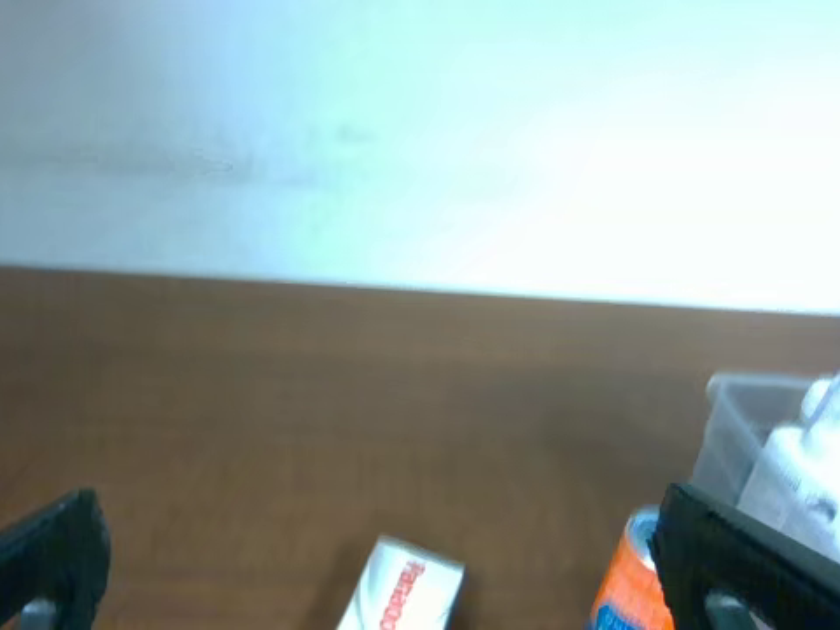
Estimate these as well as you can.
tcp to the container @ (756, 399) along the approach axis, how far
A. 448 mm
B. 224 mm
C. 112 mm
B
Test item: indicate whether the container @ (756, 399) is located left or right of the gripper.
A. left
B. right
B
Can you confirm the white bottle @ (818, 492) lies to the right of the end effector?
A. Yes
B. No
A
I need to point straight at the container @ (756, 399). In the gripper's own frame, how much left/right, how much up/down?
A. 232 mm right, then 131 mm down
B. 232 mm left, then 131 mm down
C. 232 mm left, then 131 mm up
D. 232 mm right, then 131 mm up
A
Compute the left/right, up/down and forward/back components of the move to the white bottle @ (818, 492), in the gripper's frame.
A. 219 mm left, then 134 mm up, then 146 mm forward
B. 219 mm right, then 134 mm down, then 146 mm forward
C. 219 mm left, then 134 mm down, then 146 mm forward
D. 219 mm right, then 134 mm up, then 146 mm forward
B
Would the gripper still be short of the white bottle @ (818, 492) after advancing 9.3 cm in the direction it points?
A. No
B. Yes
B
